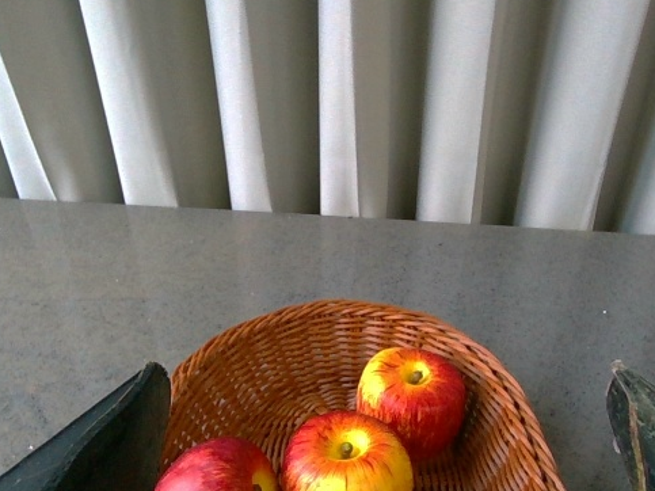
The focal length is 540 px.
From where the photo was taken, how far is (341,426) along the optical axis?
0.986 feet

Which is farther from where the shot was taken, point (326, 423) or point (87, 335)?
point (87, 335)

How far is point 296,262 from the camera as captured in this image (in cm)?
61.5

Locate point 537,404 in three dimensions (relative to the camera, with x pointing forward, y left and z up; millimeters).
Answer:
(418, -165, -126)

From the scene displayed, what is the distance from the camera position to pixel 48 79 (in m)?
0.661

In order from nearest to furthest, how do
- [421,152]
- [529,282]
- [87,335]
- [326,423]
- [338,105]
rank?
[326,423] → [87,335] → [529,282] → [338,105] → [421,152]

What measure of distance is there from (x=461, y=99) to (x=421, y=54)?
0.071 m

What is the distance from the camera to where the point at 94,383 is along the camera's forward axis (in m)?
0.448

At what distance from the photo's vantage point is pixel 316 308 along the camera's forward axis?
418mm

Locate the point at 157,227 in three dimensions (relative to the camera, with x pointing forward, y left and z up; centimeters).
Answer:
(70.1, 21.8, 2.3)

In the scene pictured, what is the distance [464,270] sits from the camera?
0.596 m

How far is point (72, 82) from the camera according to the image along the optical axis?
0.676 m

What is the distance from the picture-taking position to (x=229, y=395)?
38.3 centimetres

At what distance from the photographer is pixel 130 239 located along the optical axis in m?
0.672

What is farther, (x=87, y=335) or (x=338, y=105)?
(x=338, y=105)

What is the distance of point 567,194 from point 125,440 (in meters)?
0.671

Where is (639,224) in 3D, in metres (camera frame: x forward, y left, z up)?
(0.683, -0.398, 0.027)

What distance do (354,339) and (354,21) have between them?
0.341m

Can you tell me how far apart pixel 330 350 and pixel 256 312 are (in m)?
0.130

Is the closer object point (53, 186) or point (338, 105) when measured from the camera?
point (338, 105)

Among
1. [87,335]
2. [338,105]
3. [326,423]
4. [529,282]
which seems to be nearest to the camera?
[326,423]

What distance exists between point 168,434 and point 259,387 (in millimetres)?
94

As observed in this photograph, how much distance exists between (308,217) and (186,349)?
0.939 feet
